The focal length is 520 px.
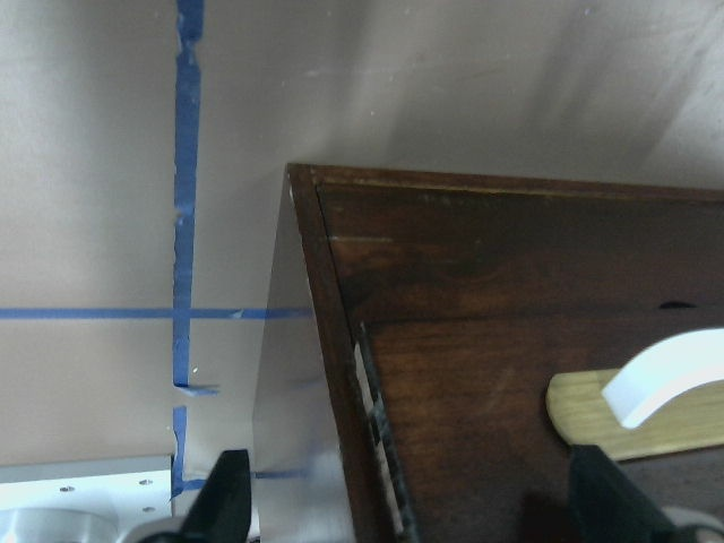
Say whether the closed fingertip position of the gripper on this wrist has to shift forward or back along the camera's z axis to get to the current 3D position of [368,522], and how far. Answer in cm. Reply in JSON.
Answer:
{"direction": "back", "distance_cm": 1.9}

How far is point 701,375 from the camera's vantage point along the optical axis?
16.1 centimetres

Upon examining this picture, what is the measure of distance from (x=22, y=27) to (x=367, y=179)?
0.495ft

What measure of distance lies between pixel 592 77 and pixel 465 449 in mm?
198

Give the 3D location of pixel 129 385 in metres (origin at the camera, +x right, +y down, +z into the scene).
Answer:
(-0.166, 0.080, 0.365)

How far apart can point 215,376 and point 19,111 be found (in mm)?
220

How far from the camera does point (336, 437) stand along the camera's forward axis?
0.526 ft

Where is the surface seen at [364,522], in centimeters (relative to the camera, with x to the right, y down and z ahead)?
(-0.1, 6.8, 14.1)

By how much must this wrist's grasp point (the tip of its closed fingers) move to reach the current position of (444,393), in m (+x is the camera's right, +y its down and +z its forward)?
(0.013, -0.019, 0.008)

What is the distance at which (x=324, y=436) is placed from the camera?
0.176 m

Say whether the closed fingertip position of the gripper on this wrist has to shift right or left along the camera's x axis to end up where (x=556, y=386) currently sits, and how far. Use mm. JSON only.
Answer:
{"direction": "right", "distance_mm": 52}

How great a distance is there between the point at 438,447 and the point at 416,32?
0.554 ft

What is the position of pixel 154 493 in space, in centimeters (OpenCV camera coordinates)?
(-18.8, 19.8, 46.2)

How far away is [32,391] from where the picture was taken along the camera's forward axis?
13.69 inches

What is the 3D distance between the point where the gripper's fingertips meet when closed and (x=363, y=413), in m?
0.019

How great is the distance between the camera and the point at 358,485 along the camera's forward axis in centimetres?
14.8

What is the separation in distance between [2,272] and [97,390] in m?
0.123

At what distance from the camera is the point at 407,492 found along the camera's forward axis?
0.142 metres

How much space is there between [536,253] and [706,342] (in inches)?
3.46

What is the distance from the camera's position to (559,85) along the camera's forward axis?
0.846 ft

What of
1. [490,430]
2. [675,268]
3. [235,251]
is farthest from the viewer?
[235,251]

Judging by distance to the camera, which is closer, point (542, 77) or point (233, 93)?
point (233, 93)

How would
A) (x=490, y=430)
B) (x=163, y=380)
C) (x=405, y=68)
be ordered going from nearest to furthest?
(x=490, y=430), (x=405, y=68), (x=163, y=380)

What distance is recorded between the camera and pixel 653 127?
0.953ft

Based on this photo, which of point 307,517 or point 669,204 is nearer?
point 307,517

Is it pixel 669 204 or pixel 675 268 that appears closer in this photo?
pixel 675 268

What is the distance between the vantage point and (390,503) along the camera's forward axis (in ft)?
0.470
